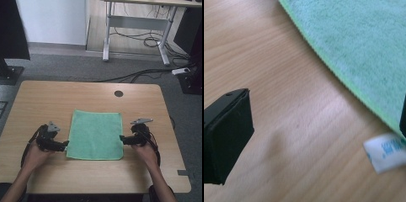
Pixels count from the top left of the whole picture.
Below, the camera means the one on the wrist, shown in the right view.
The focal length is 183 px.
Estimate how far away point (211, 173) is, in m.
0.067
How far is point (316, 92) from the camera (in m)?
0.140
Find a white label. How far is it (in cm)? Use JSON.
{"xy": [389, 152], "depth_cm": 12.1}
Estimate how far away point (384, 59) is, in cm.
15.0
